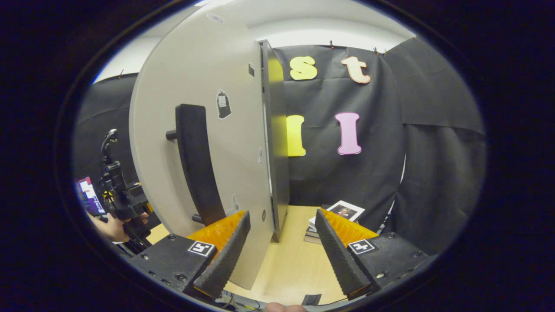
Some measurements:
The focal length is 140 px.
Quick one: how much further out is point <306, 85> than point <311, 249>? -> about 0.339 m
Quick one: how much further out is point <368, 144> than point <281, 221>? -> about 0.246 m
Let me know the depth of point <382, 193>. -> about 0.846 m
Please compute the straight-line distance between point <311, 249> and point <379, 138>. -> about 0.850 m
